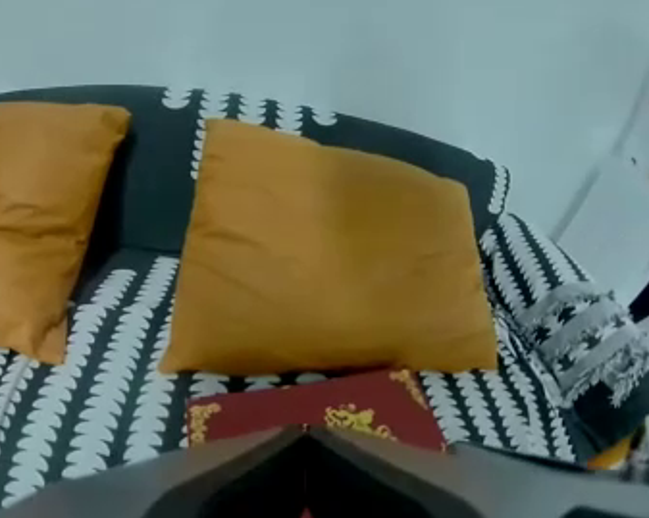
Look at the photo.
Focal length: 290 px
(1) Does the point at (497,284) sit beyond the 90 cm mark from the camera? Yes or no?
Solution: no
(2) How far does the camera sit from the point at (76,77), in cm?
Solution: Around 37.8 cm.
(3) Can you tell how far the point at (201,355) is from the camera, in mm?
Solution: That's 307 mm.
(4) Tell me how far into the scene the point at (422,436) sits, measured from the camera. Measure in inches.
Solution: Approximately 11.1 in.
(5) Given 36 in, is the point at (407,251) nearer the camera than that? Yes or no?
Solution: yes
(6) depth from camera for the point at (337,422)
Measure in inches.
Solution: Approximately 10.7 in.
